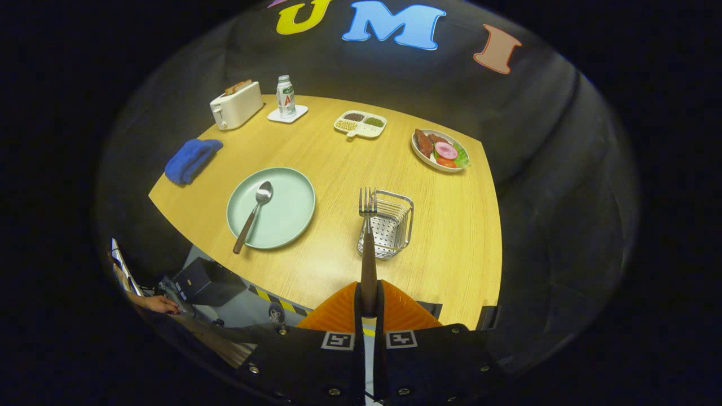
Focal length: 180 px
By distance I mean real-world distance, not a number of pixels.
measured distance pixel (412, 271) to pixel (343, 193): 24.0 centimeters.
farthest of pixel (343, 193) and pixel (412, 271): Pixel (343, 193).
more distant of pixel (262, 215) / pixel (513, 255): Pixel (513, 255).
